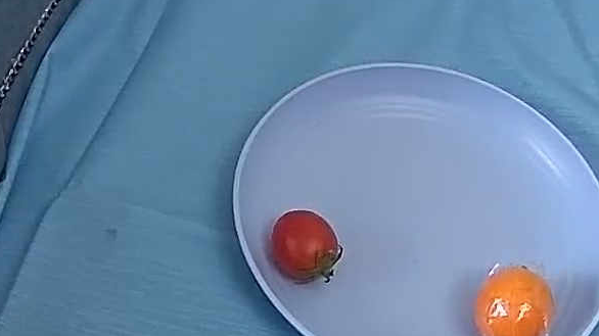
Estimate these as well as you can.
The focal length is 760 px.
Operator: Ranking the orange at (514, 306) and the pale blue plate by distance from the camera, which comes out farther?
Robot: pale blue plate
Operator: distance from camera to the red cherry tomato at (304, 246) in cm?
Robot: 34.5
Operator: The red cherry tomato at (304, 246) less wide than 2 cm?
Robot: no
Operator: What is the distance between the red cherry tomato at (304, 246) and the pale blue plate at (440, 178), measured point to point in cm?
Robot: 9.8
